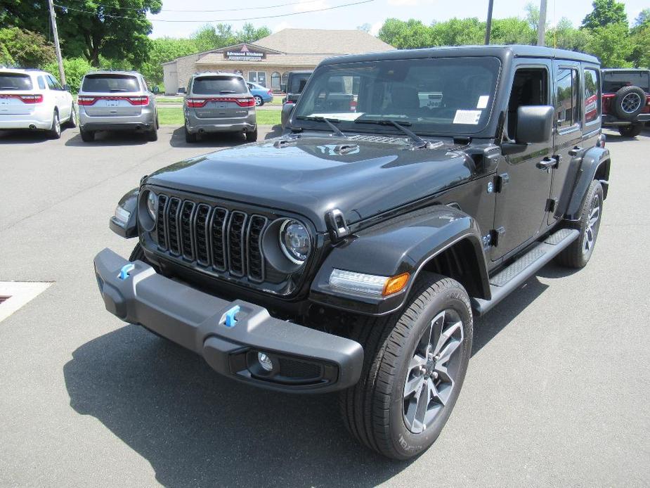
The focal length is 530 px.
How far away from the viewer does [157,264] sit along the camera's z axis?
10.1 feet

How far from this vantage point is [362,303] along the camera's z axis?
2.12m

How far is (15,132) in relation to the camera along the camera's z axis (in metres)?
15.2

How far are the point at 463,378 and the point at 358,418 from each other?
819mm

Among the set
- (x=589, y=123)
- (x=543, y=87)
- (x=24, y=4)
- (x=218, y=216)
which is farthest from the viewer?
(x=24, y=4)

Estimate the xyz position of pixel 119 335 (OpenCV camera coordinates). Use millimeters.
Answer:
(-1472, 653, 3799)

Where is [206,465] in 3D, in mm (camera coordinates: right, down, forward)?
(-572, 1071, 2566)

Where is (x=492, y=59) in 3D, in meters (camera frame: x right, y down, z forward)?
(1.07, -1.18, 3.37)

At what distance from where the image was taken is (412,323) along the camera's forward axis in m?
2.33

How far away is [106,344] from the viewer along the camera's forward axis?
368 cm

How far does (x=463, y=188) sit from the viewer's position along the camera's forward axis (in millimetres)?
2971

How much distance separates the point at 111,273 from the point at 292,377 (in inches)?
46.9

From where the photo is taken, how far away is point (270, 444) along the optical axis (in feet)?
8.93

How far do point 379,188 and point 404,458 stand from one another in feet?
4.23

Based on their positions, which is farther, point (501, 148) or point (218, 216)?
point (501, 148)

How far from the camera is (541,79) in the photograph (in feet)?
12.6

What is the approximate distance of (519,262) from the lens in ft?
12.5

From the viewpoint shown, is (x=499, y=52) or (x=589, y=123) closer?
(x=499, y=52)

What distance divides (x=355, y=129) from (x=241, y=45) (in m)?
54.5

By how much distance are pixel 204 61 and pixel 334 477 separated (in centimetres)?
5617

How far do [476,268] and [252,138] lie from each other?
39.6 feet

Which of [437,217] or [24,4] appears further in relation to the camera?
[24,4]

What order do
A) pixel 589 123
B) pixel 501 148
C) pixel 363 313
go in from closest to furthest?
pixel 363 313 < pixel 501 148 < pixel 589 123
